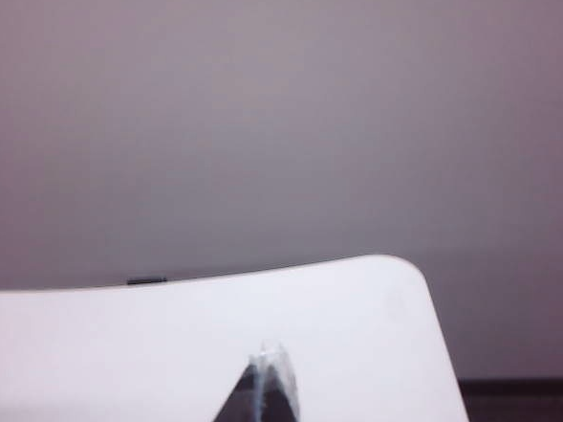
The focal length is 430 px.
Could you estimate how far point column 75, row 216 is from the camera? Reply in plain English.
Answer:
Roughly 879 mm from the viewpoint.
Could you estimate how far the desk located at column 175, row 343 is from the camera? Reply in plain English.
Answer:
Roughly 417 mm from the viewpoint.
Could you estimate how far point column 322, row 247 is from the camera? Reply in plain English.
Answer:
Roughly 857 mm from the viewpoint.
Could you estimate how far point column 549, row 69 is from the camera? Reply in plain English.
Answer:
Roughly 636 mm from the viewpoint.
